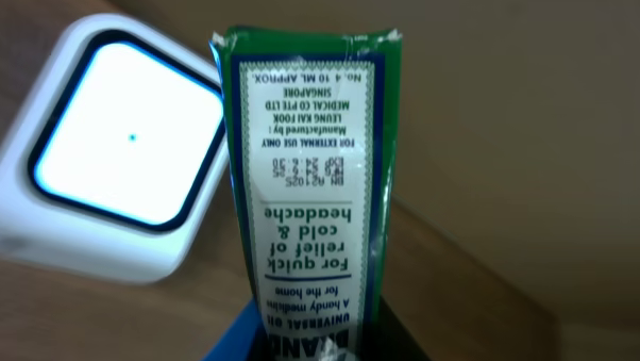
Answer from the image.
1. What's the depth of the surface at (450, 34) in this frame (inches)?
8.4
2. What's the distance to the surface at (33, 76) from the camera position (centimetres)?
20.4
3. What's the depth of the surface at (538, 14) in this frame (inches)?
7.4
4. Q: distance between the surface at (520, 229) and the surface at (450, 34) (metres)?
0.286
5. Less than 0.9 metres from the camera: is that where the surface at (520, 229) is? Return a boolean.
true
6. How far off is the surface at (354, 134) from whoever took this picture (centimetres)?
6.2
